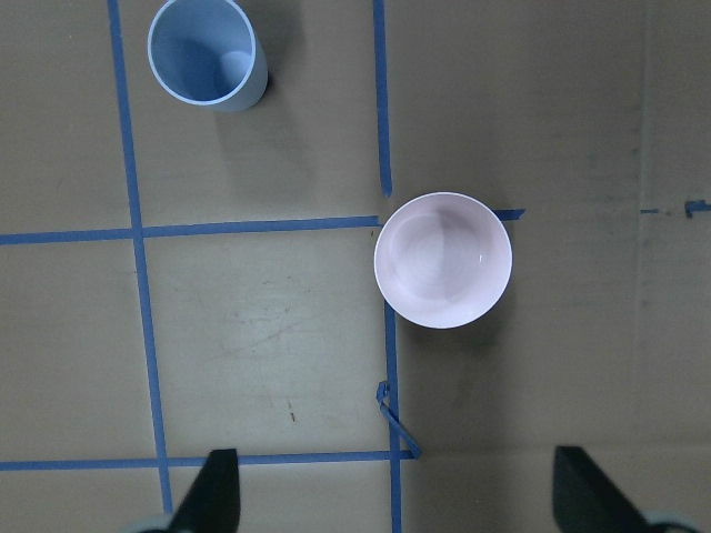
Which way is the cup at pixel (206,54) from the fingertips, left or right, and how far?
It comes to 14.5 centimeters left.
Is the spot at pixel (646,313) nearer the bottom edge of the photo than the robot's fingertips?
No.
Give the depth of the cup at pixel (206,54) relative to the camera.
Close to 44.7 centimeters.
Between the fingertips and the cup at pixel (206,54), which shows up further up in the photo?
The cup at pixel (206,54) is further up in the photo.
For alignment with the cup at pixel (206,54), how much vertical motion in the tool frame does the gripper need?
21.2 centimeters up in the wrist view.
